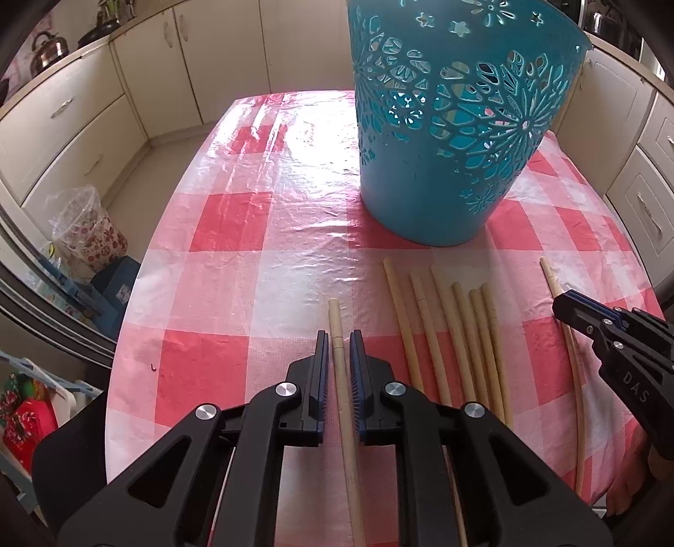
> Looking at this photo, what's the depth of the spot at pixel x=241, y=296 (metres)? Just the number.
0.142
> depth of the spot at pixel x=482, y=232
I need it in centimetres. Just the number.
17.0
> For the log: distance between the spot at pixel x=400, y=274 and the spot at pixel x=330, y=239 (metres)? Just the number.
0.050
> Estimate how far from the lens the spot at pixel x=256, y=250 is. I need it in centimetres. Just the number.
16.0
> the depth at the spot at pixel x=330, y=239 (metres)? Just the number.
0.165
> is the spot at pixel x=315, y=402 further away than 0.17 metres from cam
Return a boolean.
False
